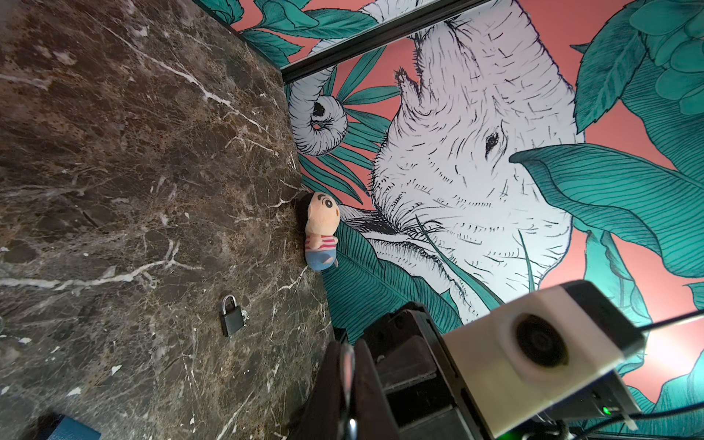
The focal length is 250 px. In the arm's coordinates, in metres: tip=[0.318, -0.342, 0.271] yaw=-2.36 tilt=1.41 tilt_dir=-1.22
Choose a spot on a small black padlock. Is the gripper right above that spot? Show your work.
Small black padlock: at (231, 318)
Going straight down, the gripper lands: left of the image
Gap right in the image ≈ 0.182 m
Gap up in the image ≈ 0.084 m
Image right, in the arm's axes = (cos(yaw), sin(yaw)) = (cos(-2.36), sin(-2.36)) = (-0.710, -0.704)
Image up, in the arm's axes = (-sin(yaw), cos(yaw)) = (0.704, -0.710)
Move = gap right × image right + gap up × image up = 0.182 × (-0.710, -0.704) + 0.084 × (0.704, -0.710) = (-0.070, -0.188) m
Target = tip + move = (0.318, -0.342) + (-0.070, -0.188) = (0.248, -0.530) m
Distance to move = √((-0.070)² + (-0.188)²) = 0.201 m
Lined up (within 0.02 m)? 0.201 ≥ 0.02, so no
